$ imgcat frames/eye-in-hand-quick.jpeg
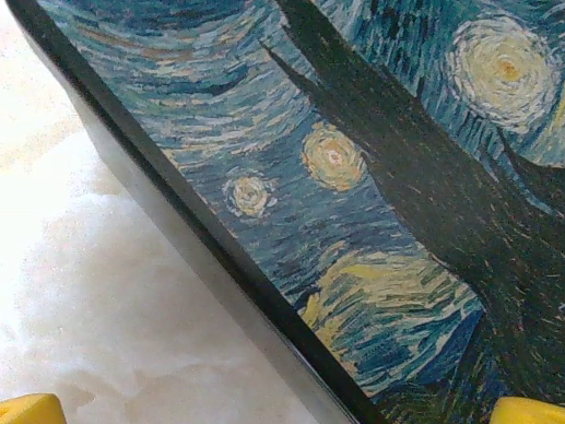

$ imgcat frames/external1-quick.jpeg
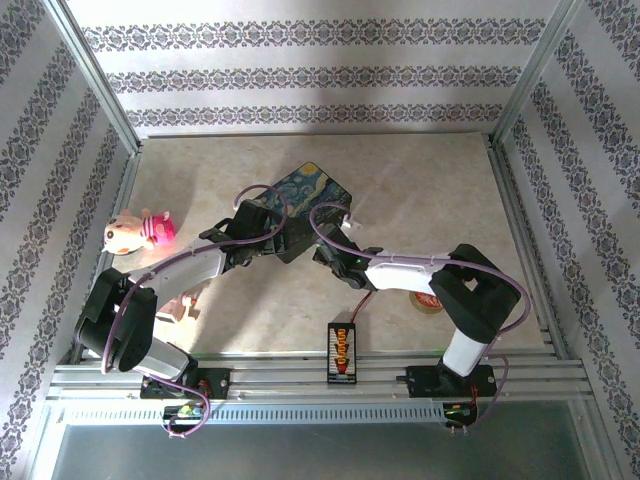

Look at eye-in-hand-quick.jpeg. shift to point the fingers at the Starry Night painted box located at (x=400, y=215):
31 mm right, then 35 mm up.
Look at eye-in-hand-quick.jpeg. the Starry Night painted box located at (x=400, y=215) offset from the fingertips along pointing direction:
34 mm.
